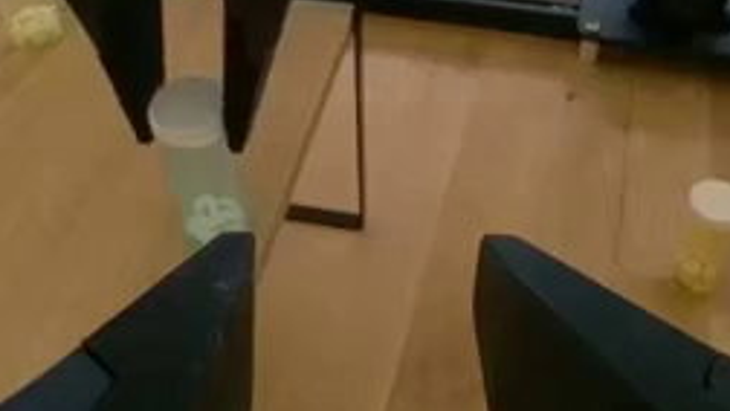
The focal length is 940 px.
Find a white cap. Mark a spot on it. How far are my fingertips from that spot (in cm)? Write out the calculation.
Where the fingertips would meet: at (369, 284), depth ≈ 11.0 cm
White cap: at (189, 102), depth ≈ 28.2 cm
Forward = object depth - fingertip depth = 28.2 - 11.0 = 17.2 cm
Right of the fingertips ≈ -3.8 cm
Down from the fingertips ≈ -2.4 cm
Distance = sqrt(forward^2 + right^2 + down^2) = sqrt(17.2^2 + (-3.8)^2 + (-2.4)^2) = 17.8 cm
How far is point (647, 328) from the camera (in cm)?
7.9
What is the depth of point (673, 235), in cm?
50.3
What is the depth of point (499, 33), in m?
0.644
